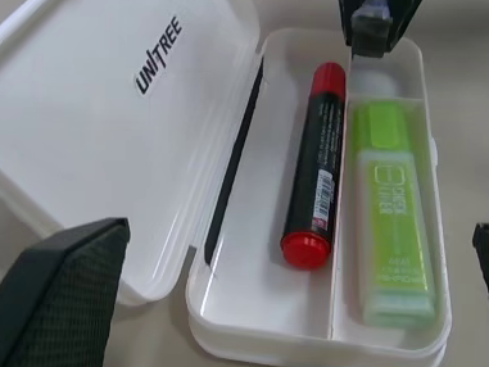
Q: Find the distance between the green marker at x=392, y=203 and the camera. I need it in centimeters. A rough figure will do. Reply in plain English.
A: Along the camera's viewing axis, the green marker at x=392, y=203 is 20 cm out.
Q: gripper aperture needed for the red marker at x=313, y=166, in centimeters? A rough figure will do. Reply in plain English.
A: A gripper closing on the red marker at x=313, y=166 needs an opening of about 2 cm.
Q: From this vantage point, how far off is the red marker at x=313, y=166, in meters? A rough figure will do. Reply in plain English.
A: The depth of the red marker at x=313, y=166 is 0.21 m.
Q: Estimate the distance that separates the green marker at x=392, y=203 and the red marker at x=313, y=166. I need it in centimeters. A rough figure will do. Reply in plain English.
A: As the crow flies, the green marker at x=392, y=203 to the red marker at x=313, y=166 is 3 cm.
